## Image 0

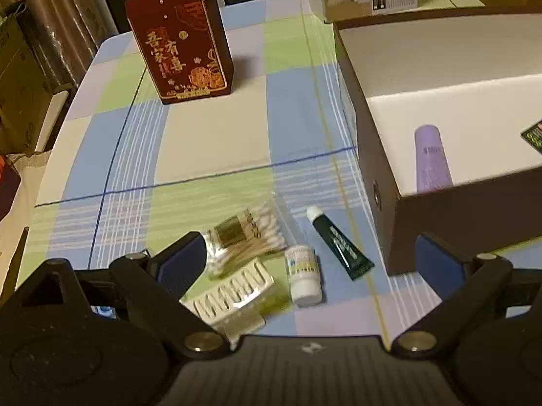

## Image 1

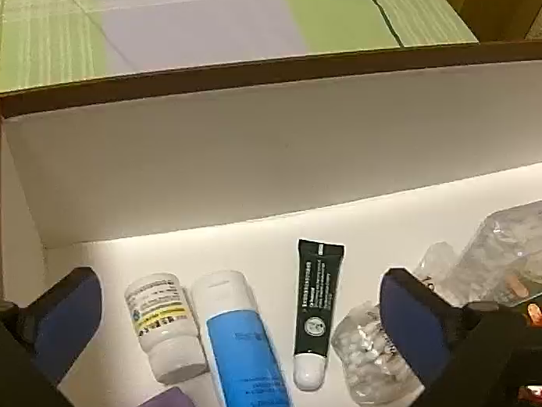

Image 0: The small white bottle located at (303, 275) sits 28.6cm from the camera.
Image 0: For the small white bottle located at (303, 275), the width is 2.8cm.
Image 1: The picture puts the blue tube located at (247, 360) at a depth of 24.3cm.
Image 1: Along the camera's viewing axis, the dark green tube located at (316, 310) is 28.0cm out.
